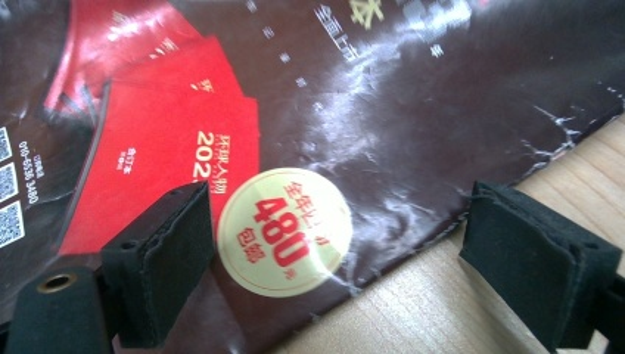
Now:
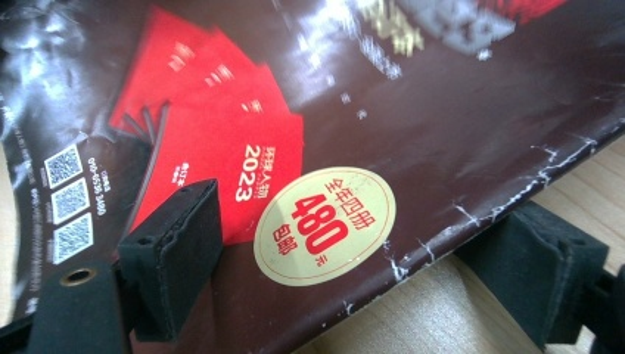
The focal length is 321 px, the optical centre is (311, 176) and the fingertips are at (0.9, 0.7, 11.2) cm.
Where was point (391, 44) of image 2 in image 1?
[349, 9]
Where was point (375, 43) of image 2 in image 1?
[331, 16]
